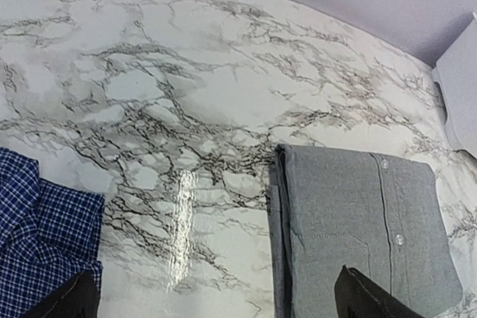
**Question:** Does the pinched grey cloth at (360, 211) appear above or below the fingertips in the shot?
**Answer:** Above

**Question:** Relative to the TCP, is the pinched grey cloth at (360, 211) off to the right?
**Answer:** Yes

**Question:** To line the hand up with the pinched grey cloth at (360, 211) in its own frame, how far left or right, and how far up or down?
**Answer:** Right: 14.5 centimeters, then down: 8.6 centimeters

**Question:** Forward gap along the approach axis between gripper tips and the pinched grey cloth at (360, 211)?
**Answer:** 14.5 centimeters

